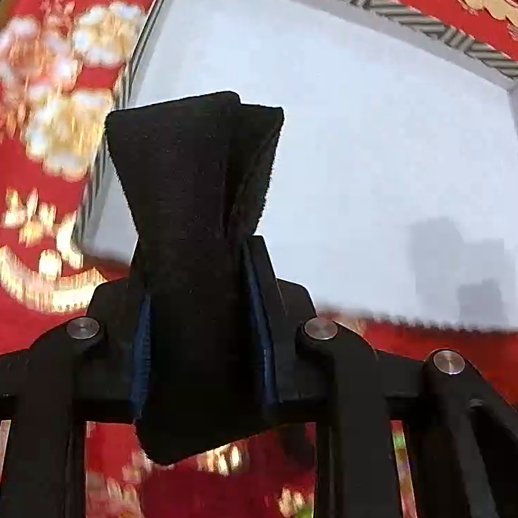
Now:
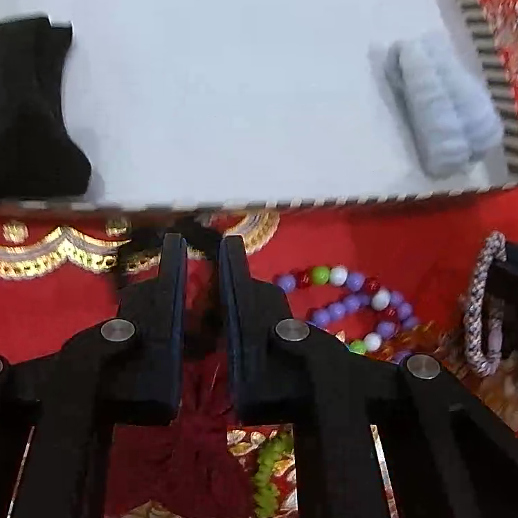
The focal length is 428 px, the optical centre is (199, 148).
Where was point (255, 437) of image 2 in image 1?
[298, 502]
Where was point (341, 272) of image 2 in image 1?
hidden
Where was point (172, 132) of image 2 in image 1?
[299, 233]
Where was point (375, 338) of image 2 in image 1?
hidden
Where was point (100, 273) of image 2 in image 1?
hidden
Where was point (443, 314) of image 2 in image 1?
hidden
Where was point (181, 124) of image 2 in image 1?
[307, 228]
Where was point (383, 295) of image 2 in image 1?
hidden
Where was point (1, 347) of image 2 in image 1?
hidden
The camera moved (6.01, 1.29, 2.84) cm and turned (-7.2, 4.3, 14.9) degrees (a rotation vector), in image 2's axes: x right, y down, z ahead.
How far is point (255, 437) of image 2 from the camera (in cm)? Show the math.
In image 1: (298, 502)
Lens distortion: too large to triangulate
Depth ≈ 17.5 cm
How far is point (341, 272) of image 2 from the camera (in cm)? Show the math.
In image 1: hidden, so can't triangulate
Depth ≈ 19.6 cm
